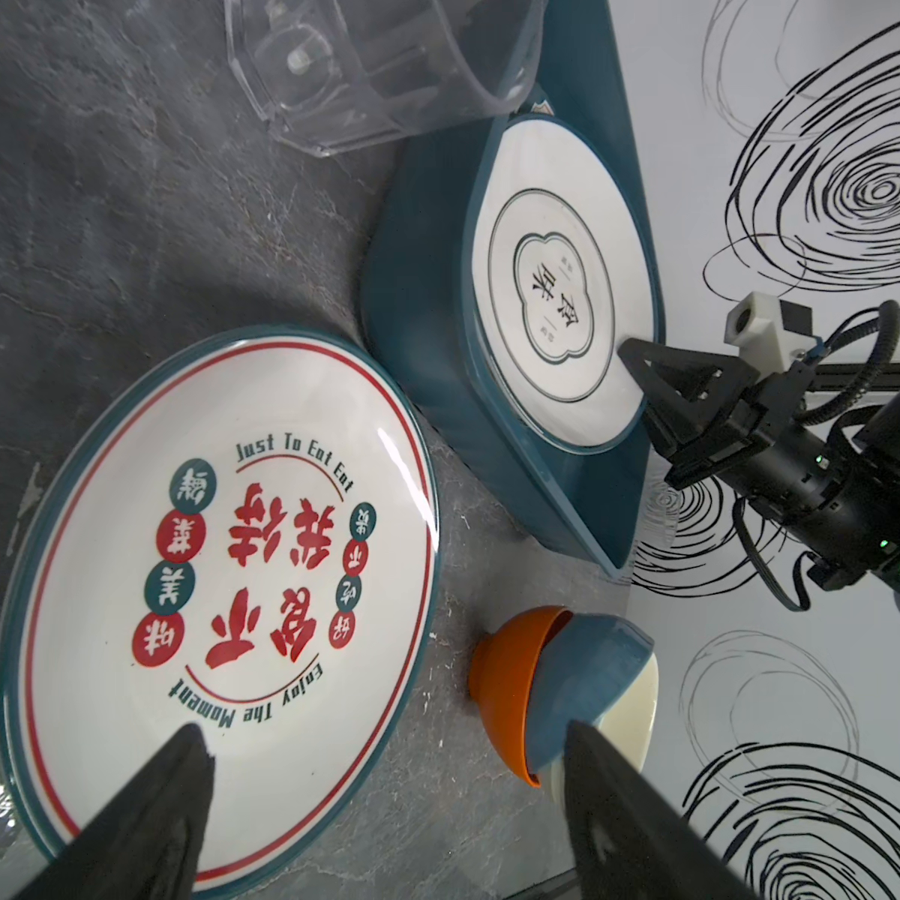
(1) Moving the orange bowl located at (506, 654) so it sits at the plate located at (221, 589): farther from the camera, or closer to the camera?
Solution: closer
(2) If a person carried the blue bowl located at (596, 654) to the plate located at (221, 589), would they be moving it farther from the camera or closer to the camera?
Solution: closer
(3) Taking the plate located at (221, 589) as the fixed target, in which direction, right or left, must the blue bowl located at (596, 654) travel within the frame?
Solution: left
